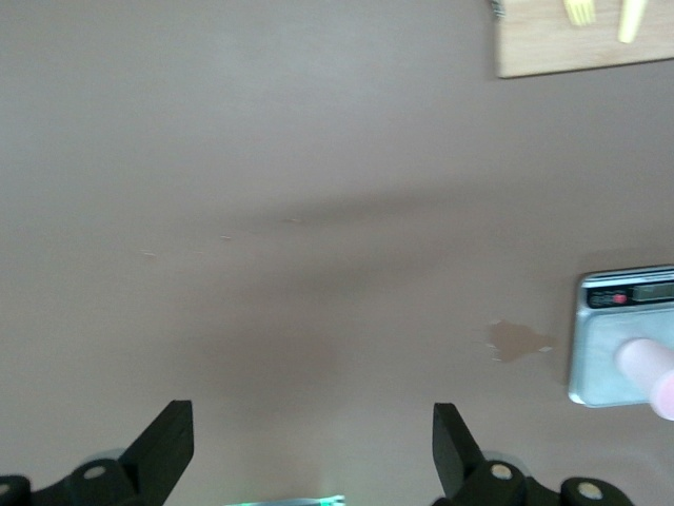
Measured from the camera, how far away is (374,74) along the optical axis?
46.6cm

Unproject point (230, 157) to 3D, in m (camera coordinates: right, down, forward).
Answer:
(-0.133, -0.120, 0.491)

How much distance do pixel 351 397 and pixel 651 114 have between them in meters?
0.535

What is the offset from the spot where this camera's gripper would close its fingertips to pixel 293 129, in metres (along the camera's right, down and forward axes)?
(-0.045, -0.214, 0.318)

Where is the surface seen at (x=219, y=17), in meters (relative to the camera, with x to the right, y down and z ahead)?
(-0.132, -0.263, 0.444)

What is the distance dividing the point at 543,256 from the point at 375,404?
31.7 centimetres

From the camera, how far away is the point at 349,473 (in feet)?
2.120

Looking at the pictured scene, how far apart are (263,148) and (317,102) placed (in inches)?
3.26

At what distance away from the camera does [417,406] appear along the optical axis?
609 millimetres

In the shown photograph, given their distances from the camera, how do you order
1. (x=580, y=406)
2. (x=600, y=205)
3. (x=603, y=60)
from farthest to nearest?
(x=580, y=406)
(x=600, y=205)
(x=603, y=60)

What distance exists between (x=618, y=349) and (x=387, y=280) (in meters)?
0.331

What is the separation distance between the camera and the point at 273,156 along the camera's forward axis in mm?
492

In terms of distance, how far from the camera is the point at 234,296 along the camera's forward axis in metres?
0.547

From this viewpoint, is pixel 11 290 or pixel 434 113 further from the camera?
pixel 11 290

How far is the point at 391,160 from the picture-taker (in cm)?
49.7

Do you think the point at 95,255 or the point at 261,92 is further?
the point at 95,255

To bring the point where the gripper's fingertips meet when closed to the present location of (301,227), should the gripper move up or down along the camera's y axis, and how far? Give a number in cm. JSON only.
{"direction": "up", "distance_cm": 10.1}

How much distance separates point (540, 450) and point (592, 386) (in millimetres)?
150

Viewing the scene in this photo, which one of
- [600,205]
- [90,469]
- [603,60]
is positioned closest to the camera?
[90,469]

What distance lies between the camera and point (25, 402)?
589mm

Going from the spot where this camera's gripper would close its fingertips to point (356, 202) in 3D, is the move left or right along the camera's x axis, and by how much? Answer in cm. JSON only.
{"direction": "right", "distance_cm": 3.1}

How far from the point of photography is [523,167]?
0.504 metres

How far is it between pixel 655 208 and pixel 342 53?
0.444 metres

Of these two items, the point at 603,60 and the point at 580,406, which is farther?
the point at 580,406

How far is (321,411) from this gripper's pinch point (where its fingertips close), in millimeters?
475

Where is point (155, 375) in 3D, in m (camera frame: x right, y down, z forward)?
(-0.265, 0.169, 0.582)

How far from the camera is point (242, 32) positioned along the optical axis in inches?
17.69
